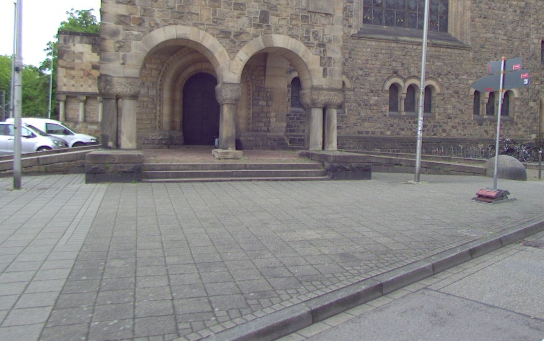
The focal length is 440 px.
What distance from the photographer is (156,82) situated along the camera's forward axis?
1682 centimetres

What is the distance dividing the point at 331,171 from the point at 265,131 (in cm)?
708

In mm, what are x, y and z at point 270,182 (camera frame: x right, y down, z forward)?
(-39, 273, 10555)

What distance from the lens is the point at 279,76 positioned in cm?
1818

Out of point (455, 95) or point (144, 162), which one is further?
point (455, 95)

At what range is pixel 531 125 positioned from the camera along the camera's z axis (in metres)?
24.5

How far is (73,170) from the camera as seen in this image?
1132 cm

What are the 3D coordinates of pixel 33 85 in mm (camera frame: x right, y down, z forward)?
(-21454, -7367, 38935)

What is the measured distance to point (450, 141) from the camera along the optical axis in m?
23.2

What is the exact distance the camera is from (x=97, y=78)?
440 inches

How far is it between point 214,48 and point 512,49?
63.5 feet

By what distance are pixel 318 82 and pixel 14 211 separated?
28.8ft

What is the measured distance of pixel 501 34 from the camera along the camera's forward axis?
77.0 feet

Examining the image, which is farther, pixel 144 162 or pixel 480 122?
pixel 480 122

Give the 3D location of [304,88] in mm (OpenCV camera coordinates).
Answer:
(1011, -2477, 13566)

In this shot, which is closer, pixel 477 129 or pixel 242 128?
pixel 242 128

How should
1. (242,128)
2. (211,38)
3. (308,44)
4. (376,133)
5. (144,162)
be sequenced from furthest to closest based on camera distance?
(376,133) > (242,128) > (308,44) > (211,38) > (144,162)

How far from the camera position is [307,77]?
43.6 feet

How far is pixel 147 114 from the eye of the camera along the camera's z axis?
16.8 meters

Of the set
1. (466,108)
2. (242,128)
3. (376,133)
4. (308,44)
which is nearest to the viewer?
(308,44)

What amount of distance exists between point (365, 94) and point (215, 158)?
1158 centimetres

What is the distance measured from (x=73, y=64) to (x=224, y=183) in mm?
19364

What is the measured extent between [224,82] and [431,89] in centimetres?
1473
